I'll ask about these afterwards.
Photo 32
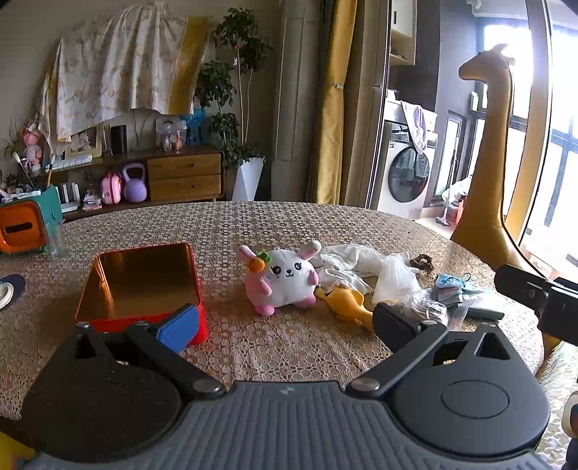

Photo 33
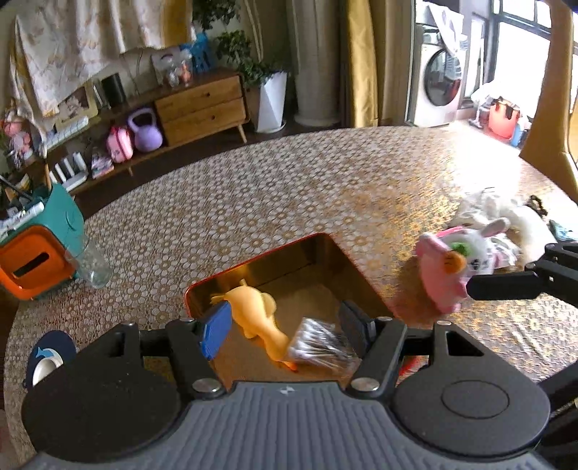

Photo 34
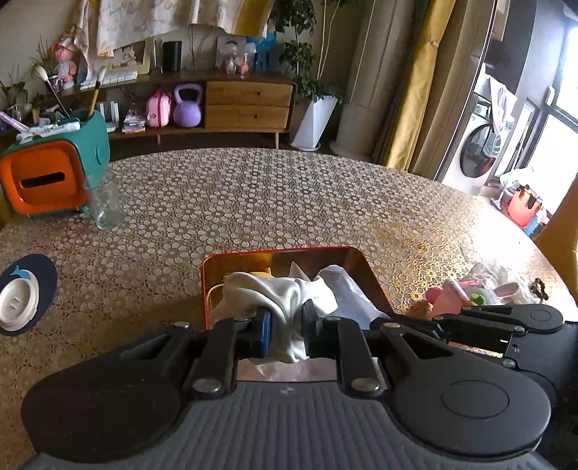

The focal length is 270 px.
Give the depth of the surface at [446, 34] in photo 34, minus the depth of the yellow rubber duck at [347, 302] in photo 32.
0.63 meters
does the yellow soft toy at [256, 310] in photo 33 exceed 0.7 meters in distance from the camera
no
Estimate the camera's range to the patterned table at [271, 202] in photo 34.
0.46 meters
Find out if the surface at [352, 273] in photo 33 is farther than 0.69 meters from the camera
no
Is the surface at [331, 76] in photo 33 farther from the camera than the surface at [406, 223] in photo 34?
yes
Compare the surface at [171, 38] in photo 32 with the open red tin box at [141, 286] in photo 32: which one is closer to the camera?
the open red tin box at [141, 286] in photo 32
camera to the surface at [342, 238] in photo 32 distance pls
0.66 meters
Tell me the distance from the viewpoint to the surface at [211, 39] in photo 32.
1.48 meters
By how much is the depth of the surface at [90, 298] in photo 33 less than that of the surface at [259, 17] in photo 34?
0.82 meters
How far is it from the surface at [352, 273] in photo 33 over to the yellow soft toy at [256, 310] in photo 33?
0.11 meters
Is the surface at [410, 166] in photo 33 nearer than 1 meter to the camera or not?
yes
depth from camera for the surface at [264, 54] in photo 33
1.42 meters
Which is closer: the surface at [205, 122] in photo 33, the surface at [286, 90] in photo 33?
the surface at [205, 122] in photo 33
